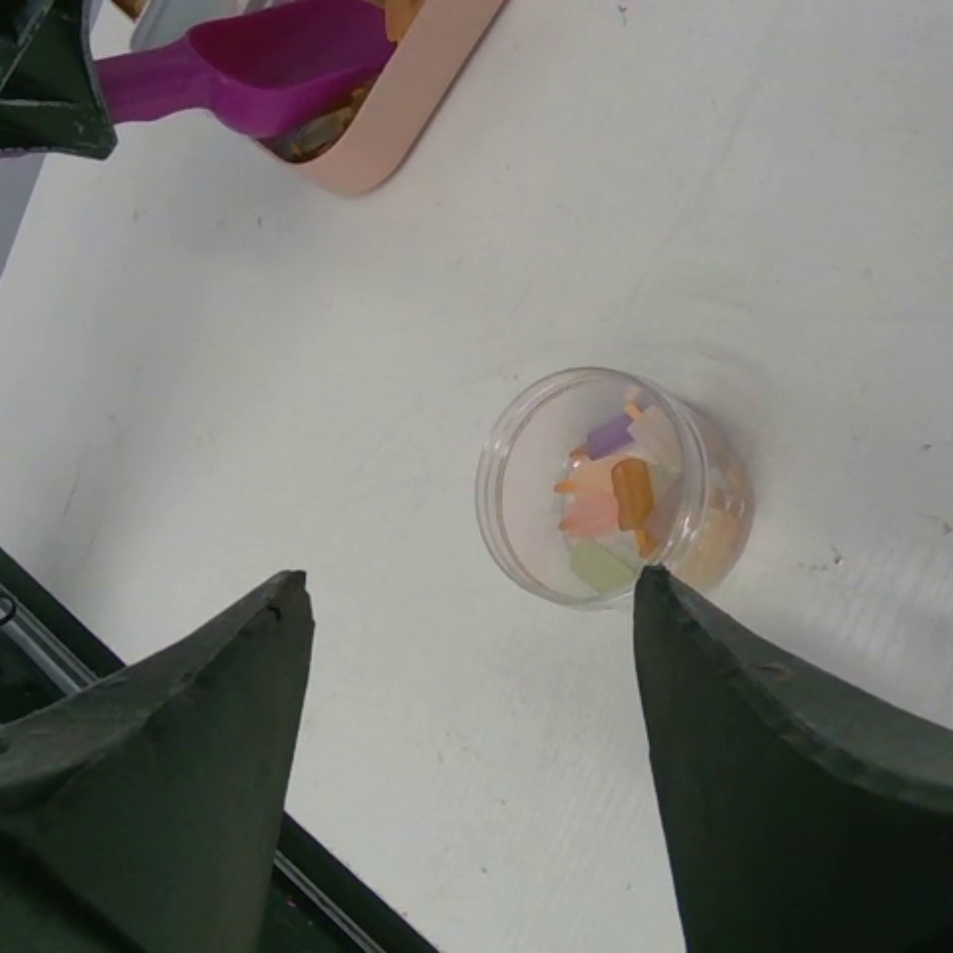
Prompt: If I wanted my jaws lined up with the magenta scoop at pixel [263, 68], how far would I slide sideways?
Response: 9.9 cm to the left

Prompt: What is the remaining forward travel for the fingers to reach the magenta scoop at pixel [263, 68]?
Response: 32.3 cm

